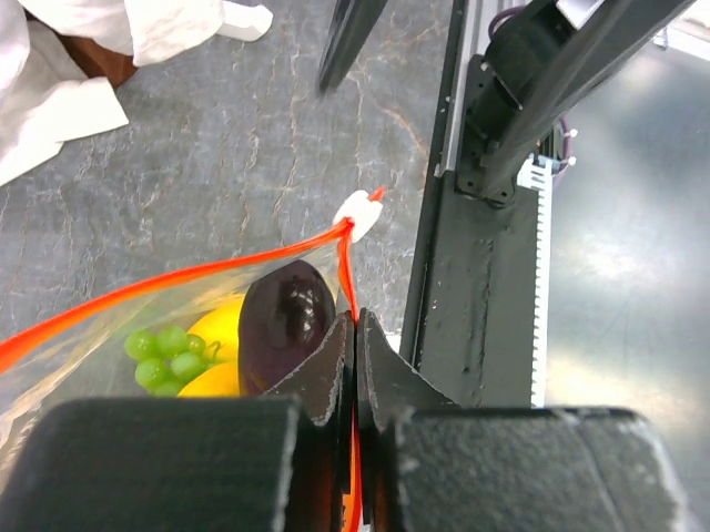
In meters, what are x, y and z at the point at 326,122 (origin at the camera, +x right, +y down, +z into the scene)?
(-0.037, -0.155, 0.462)

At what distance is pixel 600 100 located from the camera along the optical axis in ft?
1.862

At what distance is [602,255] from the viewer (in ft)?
1.593

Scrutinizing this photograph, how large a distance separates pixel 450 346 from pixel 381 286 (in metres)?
0.087

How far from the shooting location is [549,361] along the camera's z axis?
42.8 cm

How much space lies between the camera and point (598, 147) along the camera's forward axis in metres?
0.539

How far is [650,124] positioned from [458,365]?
1.451 feet

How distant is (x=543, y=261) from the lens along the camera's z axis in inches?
18.29

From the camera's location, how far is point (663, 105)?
0.592m

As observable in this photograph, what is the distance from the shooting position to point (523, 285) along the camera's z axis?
448 mm

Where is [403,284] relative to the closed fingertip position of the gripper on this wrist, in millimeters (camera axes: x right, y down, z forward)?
(42, -3, 272)

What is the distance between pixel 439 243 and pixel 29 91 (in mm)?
391

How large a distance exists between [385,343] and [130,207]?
354 mm

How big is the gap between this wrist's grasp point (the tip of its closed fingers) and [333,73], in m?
0.086

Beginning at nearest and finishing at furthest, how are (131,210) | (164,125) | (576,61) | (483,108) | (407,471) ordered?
1. (407,471)
2. (576,61)
3. (131,210)
4. (164,125)
5. (483,108)

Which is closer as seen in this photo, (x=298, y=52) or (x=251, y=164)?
(x=251, y=164)

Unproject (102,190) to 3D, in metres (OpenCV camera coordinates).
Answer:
(-0.232, -0.070, 0.386)

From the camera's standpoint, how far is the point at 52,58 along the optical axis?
384 millimetres

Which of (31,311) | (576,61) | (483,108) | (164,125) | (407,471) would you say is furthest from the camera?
(483,108)

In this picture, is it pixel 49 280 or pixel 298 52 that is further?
pixel 298 52

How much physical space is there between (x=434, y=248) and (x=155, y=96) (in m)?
0.316

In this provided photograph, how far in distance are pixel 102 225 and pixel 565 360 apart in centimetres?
45.2

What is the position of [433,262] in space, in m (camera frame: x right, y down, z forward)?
(0.072, -0.006, 0.436)

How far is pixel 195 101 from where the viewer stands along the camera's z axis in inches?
17.15

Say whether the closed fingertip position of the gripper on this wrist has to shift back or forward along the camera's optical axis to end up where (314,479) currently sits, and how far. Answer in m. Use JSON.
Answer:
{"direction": "back", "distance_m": 0.096}

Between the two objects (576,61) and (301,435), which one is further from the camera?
(576,61)

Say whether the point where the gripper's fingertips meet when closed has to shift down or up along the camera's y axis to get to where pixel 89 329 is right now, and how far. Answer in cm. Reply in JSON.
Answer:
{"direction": "down", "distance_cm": 3.2}
